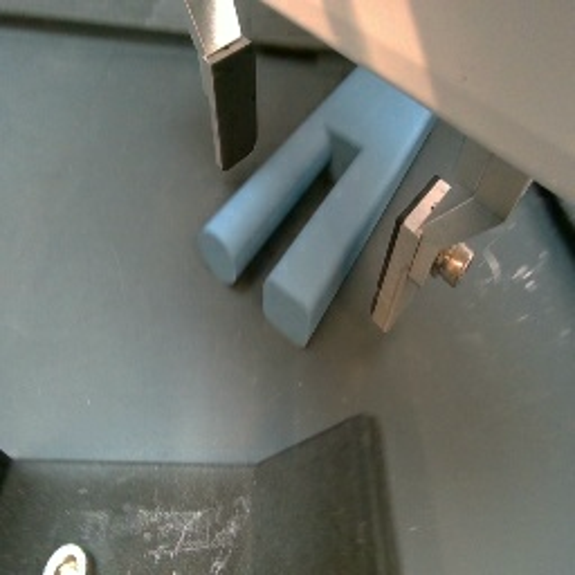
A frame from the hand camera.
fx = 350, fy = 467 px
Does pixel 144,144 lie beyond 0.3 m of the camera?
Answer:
no
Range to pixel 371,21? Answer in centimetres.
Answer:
6.4
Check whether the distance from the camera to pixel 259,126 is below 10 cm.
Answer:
no
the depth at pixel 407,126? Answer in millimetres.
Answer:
177
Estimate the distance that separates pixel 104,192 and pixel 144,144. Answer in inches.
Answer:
1.3
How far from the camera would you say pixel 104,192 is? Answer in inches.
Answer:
6.5
